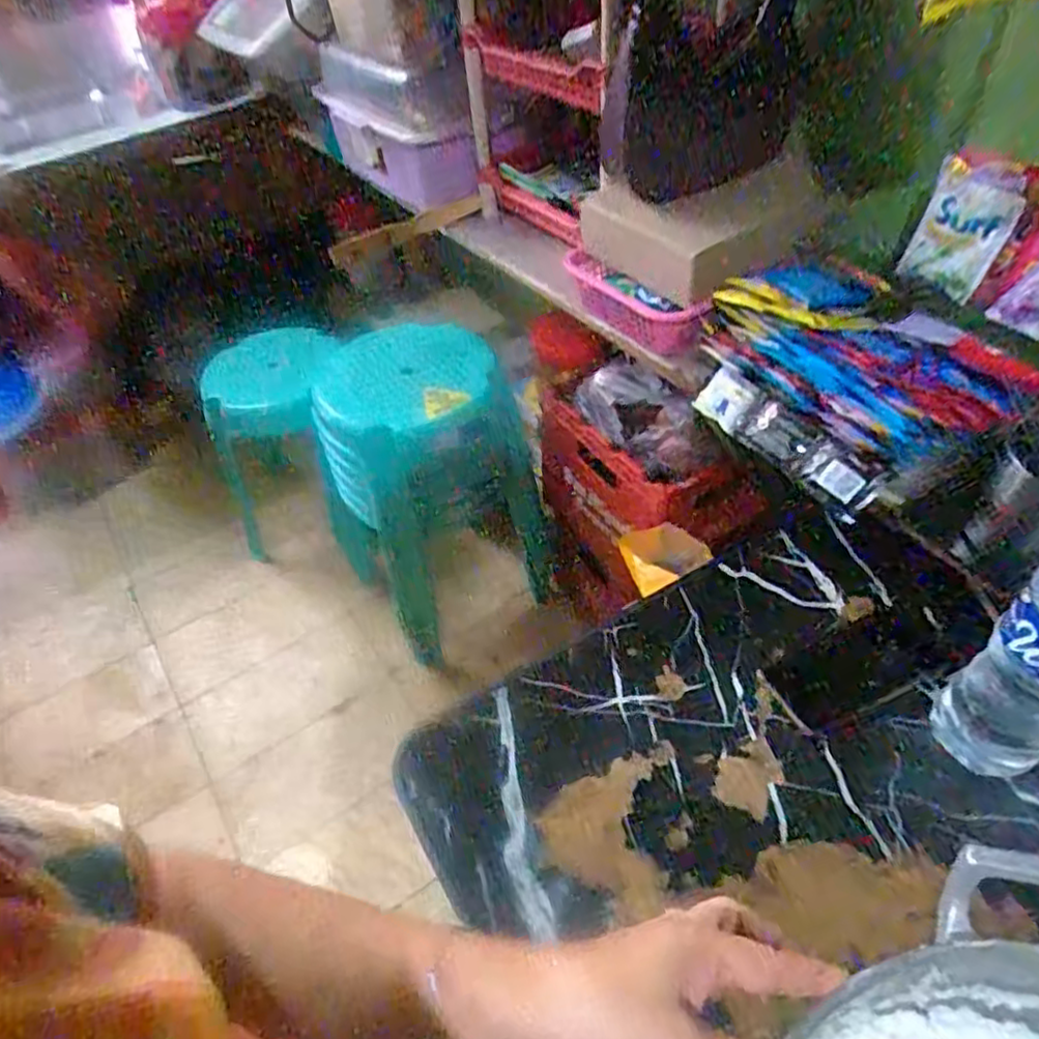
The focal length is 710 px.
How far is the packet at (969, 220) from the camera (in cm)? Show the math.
Edge pixels: (999, 158), (938, 289)
True size: about 14.7 cm
Size in the image = sqrt((999 - 938)^2 + (289 - 158)^2) = 145 px
Depth = focal length * true size / size in the image = 710 * 14.7 / 145 = 72.0 cm
